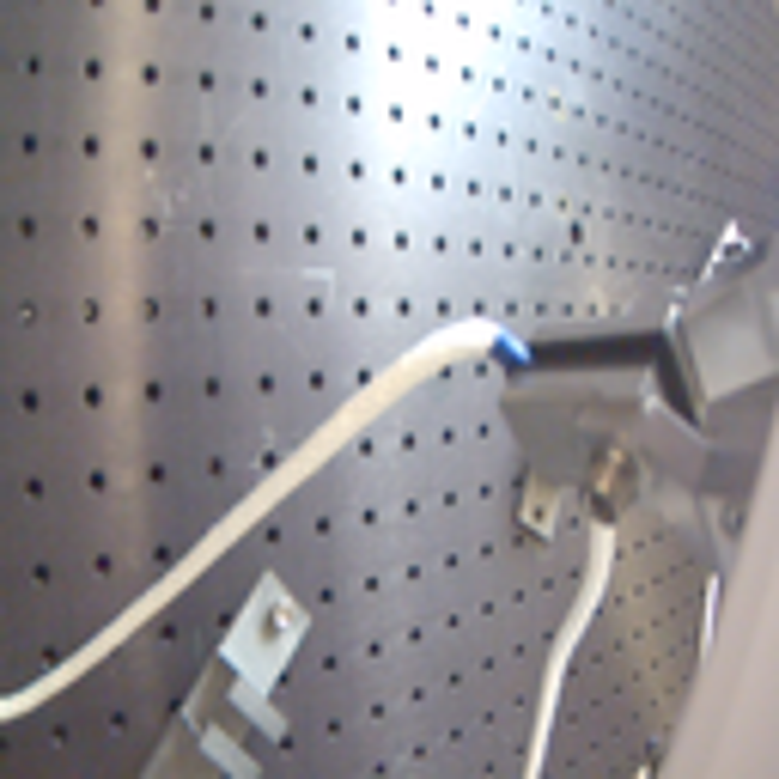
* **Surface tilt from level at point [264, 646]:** 2°
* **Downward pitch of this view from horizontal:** 55°
